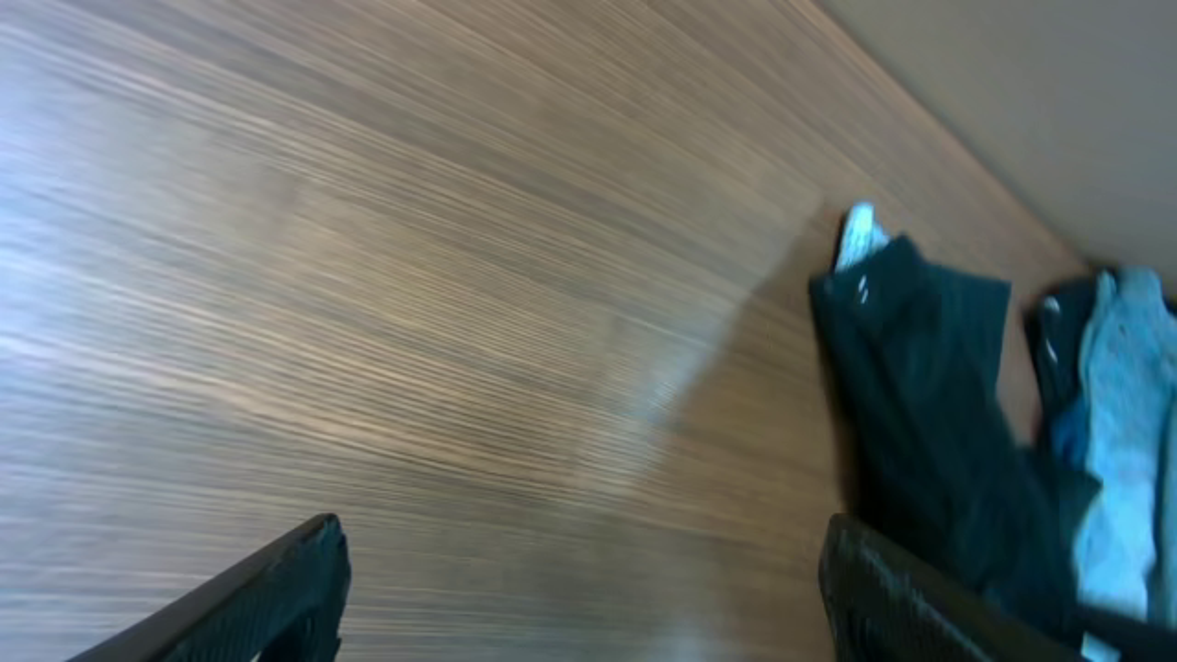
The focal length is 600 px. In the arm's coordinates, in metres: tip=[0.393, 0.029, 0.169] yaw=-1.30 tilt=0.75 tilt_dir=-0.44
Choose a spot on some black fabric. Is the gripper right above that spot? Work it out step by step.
Black fabric: at (959, 502)
Spot straight below the gripper: (361, 443)
Gap right in the image ≈ 0.353 m
Gap up in the image ≈ -0.048 m
Image right, in the arm's axes = (cos(yaw), sin(yaw)) = (cos(-1.30), sin(-1.30)) = (0.267, -0.964)
Image up, in the arm's axes = (-sin(yaw), cos(yaw)) = (0.964, 0.267)
Move = gap right * image right + gap up * image up = 0.353 * (0.267, -0.964) + (-0.048) * (0.964, 0.267) = (0.048, -0.353) m
Target = tip + move = (0.393, 0.029) + (0.048, -0.353) = (0.441, -0.324) m
Distance to move = sqrt(0.048^2 + (-0.353)^2) = 0.356 m
Lined up (within 0.02 m)? 0.356 >= 0.02, so no
